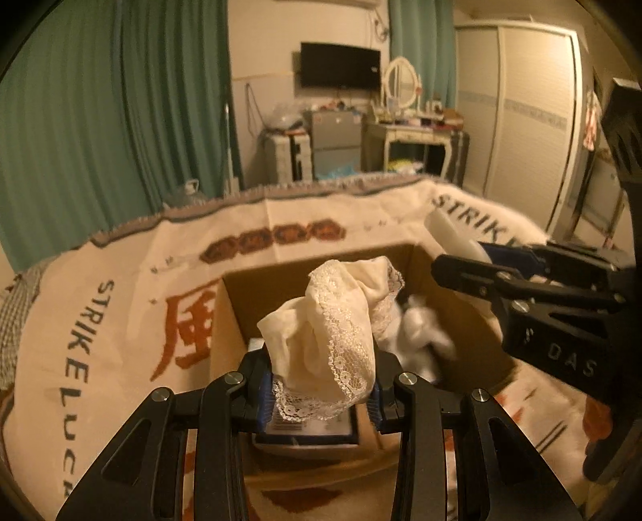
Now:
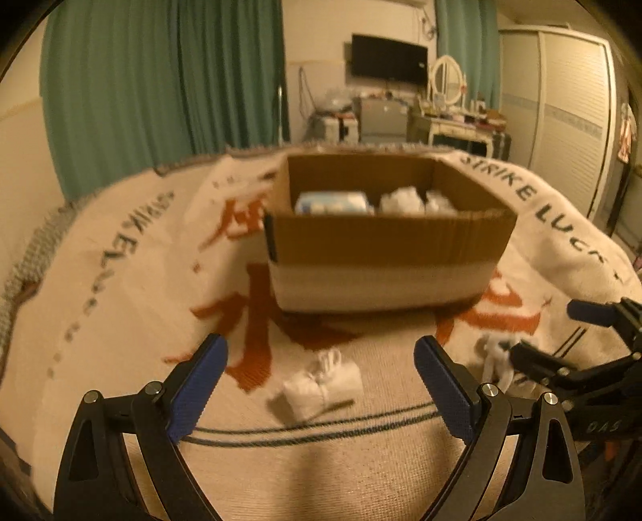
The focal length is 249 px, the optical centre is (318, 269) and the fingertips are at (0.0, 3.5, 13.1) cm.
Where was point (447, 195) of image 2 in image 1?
[434, 307]
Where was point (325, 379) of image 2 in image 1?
out of view
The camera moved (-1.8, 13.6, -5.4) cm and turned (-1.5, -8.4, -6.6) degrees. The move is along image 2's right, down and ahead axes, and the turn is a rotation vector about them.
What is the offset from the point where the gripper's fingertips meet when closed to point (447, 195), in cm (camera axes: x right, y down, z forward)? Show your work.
Same point in image 1: (434, 307)
Lens distortion: too large to triangulate
Depth by eye ≈ 28.5 cm
Right of the camera ≈ 17.1 cm
Down from the camera ≈ -9.8 cm
From the fingertips = (right, down, depth) − fingertips = (17.1, -9.8, 28.5) − (0.0, 3.5, 13.1) = (17.1, -13.3, 15.4) cm
Between the fingers? no
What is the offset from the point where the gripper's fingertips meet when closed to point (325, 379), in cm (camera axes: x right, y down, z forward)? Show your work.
Same point in image 1: out of view, so can't triangulate
Depth by eye ≈ 16.2 cm
Right of the camera ≈ 0.5 cm
Down from the camera ≈ 7.7 cm
From the fingertips = (right, down, depth) − fingertips = (0.5, 7.7, 16.2) − (0.0, 3.5, 13.1) = (0.5, 4.2, 3.1) cm
Between the fingers? no
